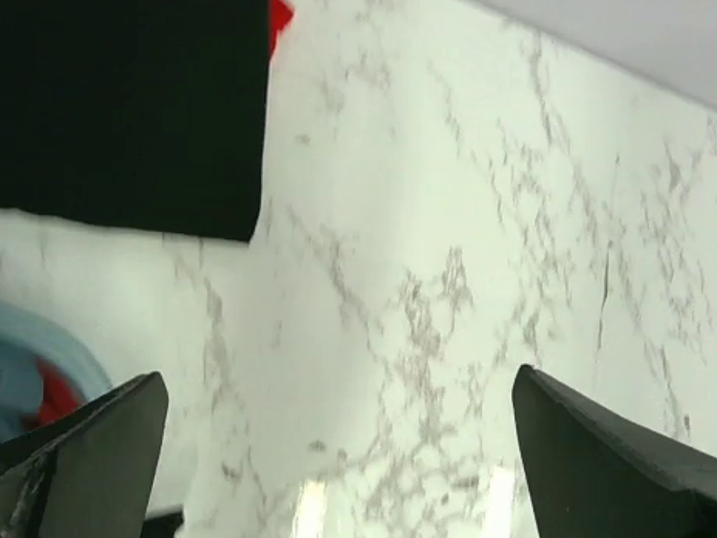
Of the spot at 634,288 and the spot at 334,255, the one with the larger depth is the spot at 634,288.
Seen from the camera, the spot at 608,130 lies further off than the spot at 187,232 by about 0.16 m.
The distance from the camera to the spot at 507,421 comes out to 0.49 m.
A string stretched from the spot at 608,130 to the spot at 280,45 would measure 0.31 m.
